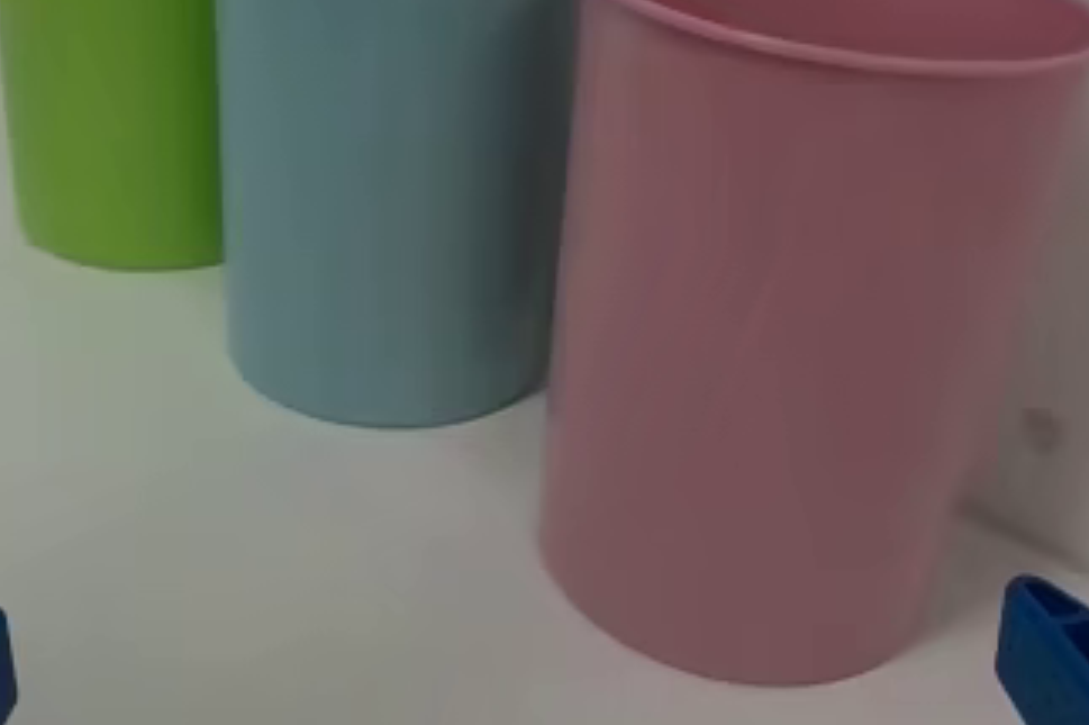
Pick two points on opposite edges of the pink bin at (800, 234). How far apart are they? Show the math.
Real size ≈ 14.2 cm
Edges: (560, 289), (1014, 318)
Size in pixels = √((1014 − 560)² + (318 − 289)²) = 455 px
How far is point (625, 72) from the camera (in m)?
0.385
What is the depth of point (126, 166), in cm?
64.4
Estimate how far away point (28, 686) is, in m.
0.418
